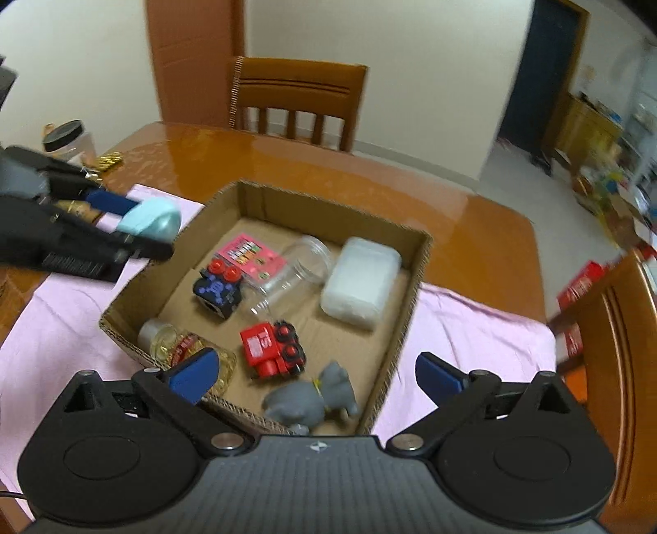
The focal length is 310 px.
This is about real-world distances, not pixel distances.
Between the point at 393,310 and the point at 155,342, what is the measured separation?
0.806 feet

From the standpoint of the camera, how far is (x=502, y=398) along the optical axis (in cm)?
7.8

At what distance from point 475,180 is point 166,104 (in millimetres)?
2027

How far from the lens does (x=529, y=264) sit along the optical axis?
0.412 meters

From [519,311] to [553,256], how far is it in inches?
67.72

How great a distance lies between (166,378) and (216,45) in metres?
2.161

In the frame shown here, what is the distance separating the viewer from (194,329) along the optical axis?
300mm

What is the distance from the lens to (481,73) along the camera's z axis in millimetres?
1294

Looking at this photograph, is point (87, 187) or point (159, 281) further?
point (159, 281)

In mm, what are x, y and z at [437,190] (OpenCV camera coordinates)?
(215, -165, 507)

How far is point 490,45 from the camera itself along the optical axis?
1132mm

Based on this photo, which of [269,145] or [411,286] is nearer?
[411,286]

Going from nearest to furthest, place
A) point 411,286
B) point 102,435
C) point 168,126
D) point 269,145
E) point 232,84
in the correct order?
point 102,435 < point 411,286 < point 269,145 < point 168,126 < point 232,84

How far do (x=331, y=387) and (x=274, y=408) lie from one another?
0.155ft

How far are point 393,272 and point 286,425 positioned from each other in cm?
18.5

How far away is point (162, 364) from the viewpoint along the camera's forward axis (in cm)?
23.1

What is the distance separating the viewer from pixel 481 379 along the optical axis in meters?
0.084

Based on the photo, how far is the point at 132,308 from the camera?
26.5cm

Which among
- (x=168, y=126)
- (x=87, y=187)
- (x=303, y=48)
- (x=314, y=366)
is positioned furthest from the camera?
(x=303, y=48)

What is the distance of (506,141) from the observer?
103.38 inches

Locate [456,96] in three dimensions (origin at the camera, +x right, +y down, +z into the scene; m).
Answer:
(0.839, -1.135, 1.481)

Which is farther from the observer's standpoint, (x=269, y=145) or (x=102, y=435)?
(x=269, y=145)

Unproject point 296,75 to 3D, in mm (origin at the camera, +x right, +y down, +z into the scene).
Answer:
(-61, -551, 678)
